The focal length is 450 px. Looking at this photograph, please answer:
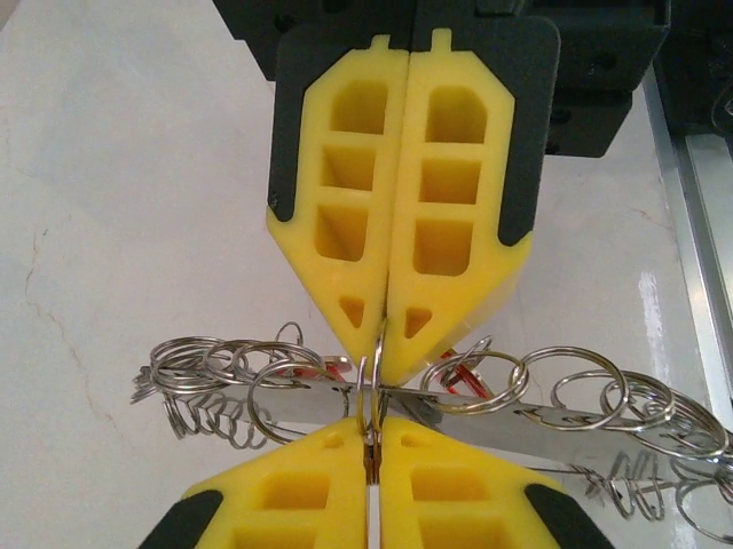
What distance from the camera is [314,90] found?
0.295 ft

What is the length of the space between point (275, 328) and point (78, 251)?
200mm

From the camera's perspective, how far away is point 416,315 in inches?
3.47

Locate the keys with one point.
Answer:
(466, 379)

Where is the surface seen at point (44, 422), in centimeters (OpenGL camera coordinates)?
(-22.1, -10.2, -30.5)

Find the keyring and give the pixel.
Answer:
(369, 383)

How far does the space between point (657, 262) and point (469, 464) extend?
242mm

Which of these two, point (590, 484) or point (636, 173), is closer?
point (590, 484)

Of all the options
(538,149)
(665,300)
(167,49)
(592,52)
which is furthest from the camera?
(167,49)

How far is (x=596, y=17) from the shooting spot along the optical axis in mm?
100

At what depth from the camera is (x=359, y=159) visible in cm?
9.1

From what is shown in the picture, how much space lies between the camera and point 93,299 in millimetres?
342

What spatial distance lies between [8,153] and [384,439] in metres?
0.541

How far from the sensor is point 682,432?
0.388 feet

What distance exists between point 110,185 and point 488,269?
406 mm

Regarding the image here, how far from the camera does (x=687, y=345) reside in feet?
0.769

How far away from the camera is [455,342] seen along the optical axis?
0.312ft

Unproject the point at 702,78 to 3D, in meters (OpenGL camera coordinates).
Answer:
(0.215, 0.126, -0.286)

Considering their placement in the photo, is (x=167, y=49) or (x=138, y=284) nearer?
(x=138, y=284)
